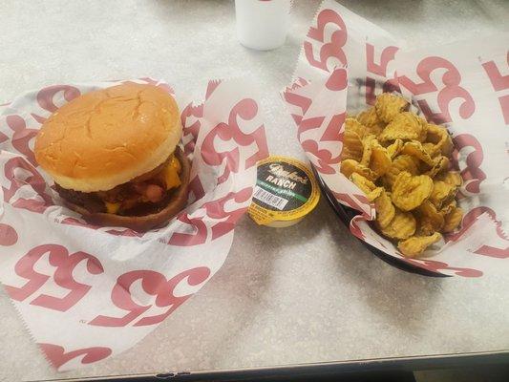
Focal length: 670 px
As the crow flies, the burger bottom bun at 144,219 to the burger patty at 131,193 is 0.024 m.
The ranch dressing cup at 283,192 lies at a distance from the melted cheese at 162,176 of about 0.097 m.
The ranch dressing cup at 283,192 lies at roughly 0.541 m from the camera.
The camera sees the burger patty at 131,193 at a depth of 0.522 m.
The actual distance between the spot at pixel 327,226 and the hamburger at 116,156 is close to 0.184 m.
